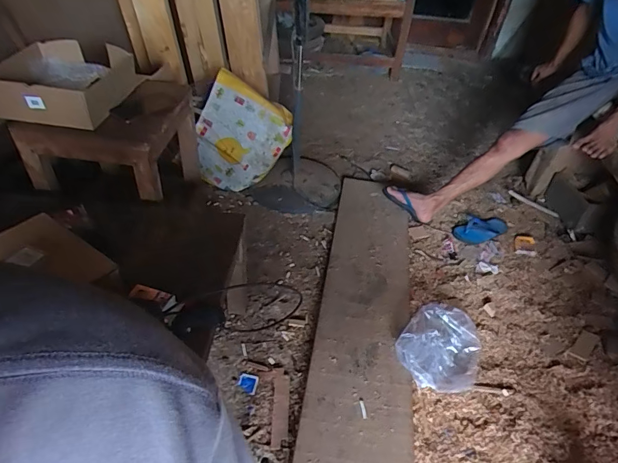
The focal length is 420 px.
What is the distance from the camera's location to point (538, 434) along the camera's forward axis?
3.420 feet

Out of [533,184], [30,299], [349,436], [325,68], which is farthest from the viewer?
[325,68]

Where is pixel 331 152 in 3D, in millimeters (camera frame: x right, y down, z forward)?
(104, -366, 1926)

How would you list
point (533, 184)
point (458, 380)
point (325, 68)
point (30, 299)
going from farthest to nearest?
point (325, 68) > point (533, 184) > point (458, 380) > point (30, 299)

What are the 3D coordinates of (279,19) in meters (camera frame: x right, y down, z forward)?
(-0.172, -1.222, 2.395)

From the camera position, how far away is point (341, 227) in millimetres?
1551

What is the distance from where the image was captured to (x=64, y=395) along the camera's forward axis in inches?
6.27

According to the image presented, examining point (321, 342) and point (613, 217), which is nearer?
point (321, 342)

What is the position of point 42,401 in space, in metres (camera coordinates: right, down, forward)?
(-0.100, 0.064, 0.156)

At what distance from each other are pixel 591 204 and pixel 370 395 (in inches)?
46.45

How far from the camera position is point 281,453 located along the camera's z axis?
38.38 inches

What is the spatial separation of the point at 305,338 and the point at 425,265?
20.59 inches

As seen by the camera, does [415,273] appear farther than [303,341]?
Yes

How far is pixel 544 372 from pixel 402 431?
493 mm

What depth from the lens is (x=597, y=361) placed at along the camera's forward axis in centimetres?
120.5

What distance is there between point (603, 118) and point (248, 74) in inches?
48.87

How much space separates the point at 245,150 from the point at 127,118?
1.682 feet

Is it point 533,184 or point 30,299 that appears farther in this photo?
point 533,184

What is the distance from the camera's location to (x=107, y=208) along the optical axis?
3.362ft

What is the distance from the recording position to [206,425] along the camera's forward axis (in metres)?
0.189

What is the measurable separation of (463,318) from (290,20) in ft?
6.547

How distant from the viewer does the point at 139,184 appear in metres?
1.086

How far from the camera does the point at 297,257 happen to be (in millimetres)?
1437
